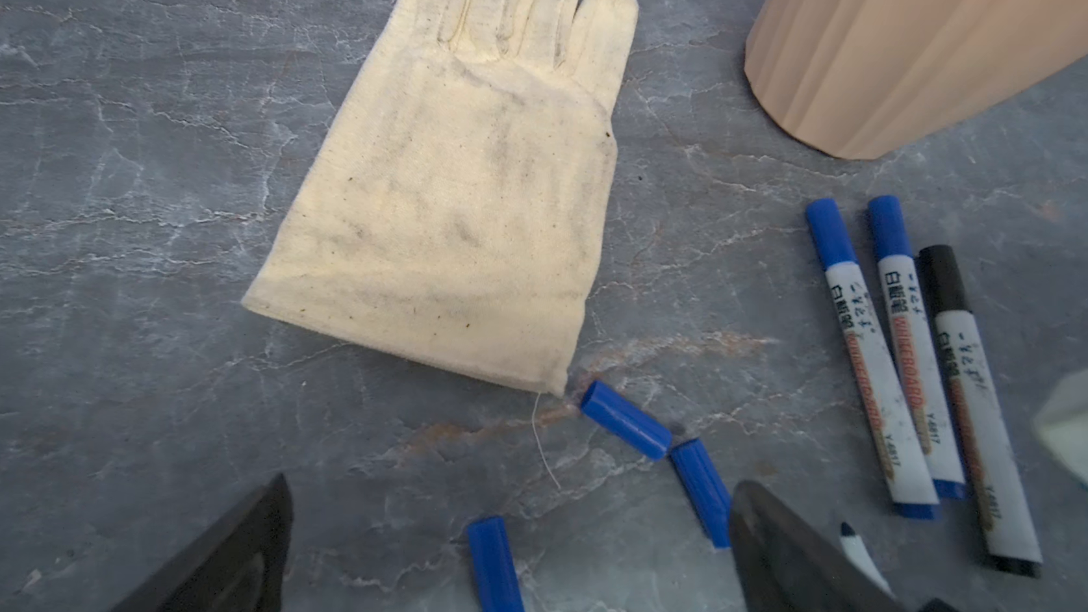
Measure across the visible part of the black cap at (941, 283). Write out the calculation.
True span ≈ 3.2 cm
Edge pixels: (931, 245), (949, 310)
Span in pixels = √((949 - 931)² + (310 - 245)²) = 67 px
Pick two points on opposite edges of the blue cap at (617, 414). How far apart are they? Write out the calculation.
True span ≈ 3.6 cm
Edge pixels: (585, 393), (668, 449)
Span in pixels = √((668 - 585)² + (449 - 393)²) = 100 px
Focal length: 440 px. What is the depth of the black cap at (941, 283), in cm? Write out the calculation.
Depth = focal length · true span / span in pixels = 440 · 3.2 / 67 = 21.0 cm
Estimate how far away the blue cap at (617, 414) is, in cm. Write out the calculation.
Depth = focal length · true span / span in pixels = 440 · 3.6 / 100 = 15.8 cm
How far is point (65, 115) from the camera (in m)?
0.20
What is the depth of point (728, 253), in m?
0.22
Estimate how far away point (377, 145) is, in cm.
20.8
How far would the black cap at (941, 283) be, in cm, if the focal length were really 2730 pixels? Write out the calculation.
Depth = focal length · true span / span in pixels = 2730 · 3.2 / 67 = 130.4 cm
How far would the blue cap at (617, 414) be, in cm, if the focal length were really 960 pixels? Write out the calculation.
Depth = focal length · true span / span in pixels = 960 · 3.6 / 100 = 34.6 cm
